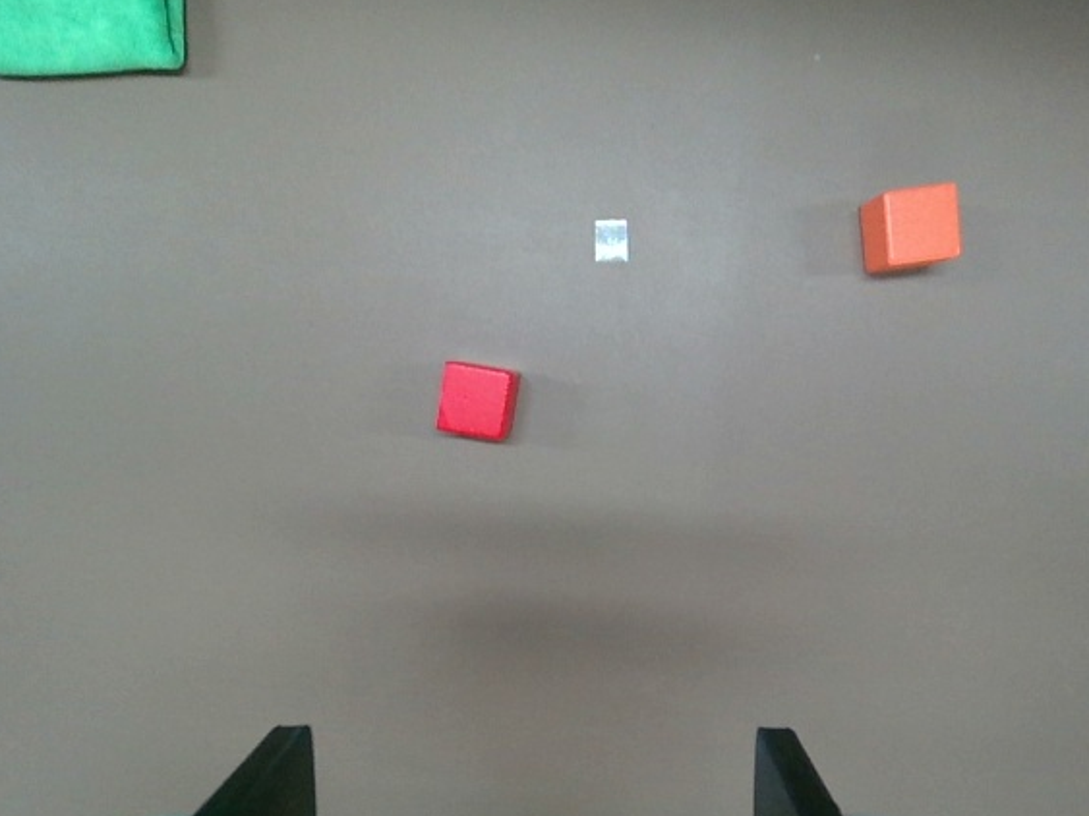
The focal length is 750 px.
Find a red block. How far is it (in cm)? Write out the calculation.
Pixel: (478, 401)
Edges: (440, 395), (516, 408)
Size in the image = √((516 − 440)² + (408 − 395)²) = 77 px
Physical size ≈ 5.5 cm
Distance = focal length × physical size ÷ size in the image = 750 × 5.5 ÷ 77 = 53.6 cm
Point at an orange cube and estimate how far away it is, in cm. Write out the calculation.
Pixel: (908, 225)
Edges: (905, 187), (915, 270)
Size in the image = √((915 − 905)² + (270 − 187)²) = 84 px
Physical size ≈ 5.5 cm
Distance = focal length × physical size ÷ size in the image = 750 × 5.5 ÷ 84 = 49.1 cm
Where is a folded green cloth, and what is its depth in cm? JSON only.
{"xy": [72, 29], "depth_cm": 51.7}
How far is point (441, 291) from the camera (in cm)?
55.9
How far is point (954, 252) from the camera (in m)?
0.51
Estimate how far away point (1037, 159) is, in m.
0.54
